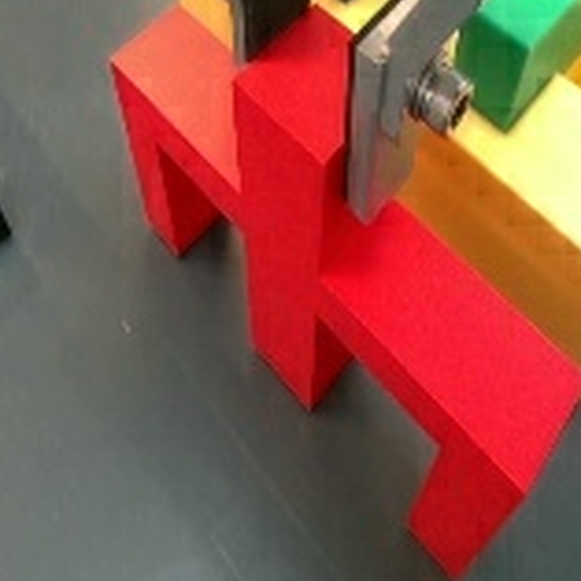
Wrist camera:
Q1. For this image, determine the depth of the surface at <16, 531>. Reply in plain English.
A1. In this image, the depth of the surface at <16, 531> is roughly 7.7 inches.

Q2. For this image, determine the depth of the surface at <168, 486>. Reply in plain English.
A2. In this image, the depth of the surface at <168, 486> is roughly 7.9 inches.

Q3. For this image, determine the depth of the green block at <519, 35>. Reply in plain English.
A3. In this image, the depth of the green block at <519, 35> is roughly 6.8 inches.

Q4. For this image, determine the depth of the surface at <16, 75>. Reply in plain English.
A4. In this image, the depth of the surface at <16, 75> is roughly 11.1 inches.

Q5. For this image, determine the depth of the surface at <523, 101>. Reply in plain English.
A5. In this image, the depth of the surface at <523, 101> is roughly 7.5 inches.

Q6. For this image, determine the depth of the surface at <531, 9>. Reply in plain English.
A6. In this image, the depth of the surface at <531, 9> is roughly 7.0 inches.

